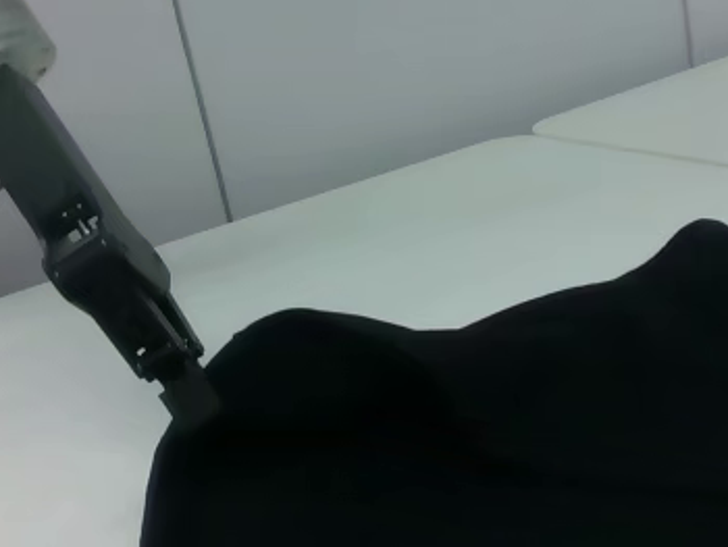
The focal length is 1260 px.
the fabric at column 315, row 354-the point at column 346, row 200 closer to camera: The fabric at column 315, row 354.
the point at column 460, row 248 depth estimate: 0.674 m.
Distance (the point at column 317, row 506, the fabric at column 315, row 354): 0.061 m.
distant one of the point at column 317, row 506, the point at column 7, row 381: The point at column 7, row 381.
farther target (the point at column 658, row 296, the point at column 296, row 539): The point at column 658, row 296.
